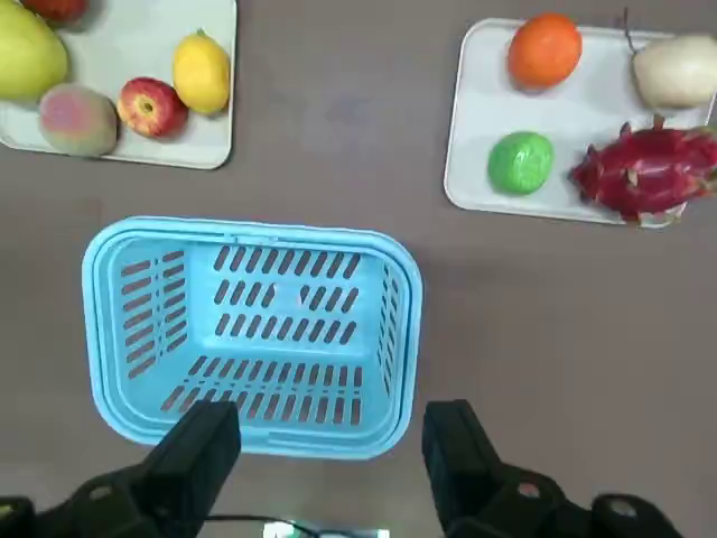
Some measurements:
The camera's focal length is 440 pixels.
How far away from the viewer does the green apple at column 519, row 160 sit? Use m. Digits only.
0.478
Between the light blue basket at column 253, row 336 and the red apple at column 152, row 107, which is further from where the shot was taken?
light blue basket
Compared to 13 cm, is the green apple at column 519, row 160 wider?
nope
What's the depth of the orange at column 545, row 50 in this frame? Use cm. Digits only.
45.0
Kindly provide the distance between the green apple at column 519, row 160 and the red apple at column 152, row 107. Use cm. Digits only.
41.6
